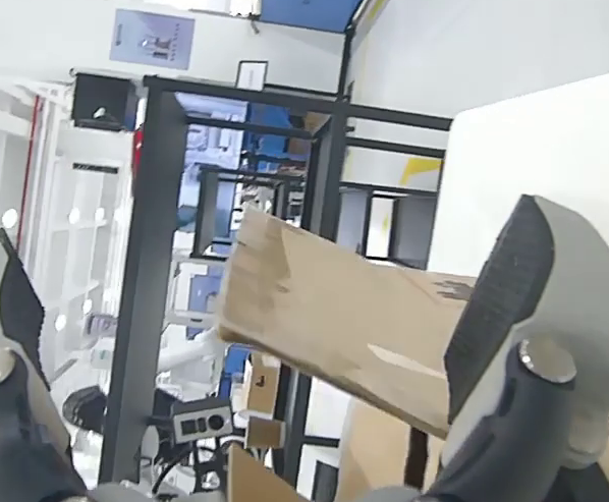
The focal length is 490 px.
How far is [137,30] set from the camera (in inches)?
123.75

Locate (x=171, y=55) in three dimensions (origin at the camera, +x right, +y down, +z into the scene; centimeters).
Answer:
(-90.6, -128.1, 315.0)

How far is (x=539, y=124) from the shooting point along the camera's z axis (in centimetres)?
48.9

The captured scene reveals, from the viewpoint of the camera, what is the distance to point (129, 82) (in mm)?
3250

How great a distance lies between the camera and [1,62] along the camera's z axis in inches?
129.81

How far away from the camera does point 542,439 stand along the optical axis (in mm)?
69

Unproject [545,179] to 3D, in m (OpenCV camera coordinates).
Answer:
(0.227, -0.064, 0.473)

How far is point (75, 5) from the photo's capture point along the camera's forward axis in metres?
3.160

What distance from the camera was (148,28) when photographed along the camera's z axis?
10.273 feet

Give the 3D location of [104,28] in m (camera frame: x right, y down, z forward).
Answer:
(-1.398, -1.506, 3.173)

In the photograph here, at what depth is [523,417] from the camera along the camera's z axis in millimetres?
70

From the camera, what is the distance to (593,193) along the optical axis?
40.2cm
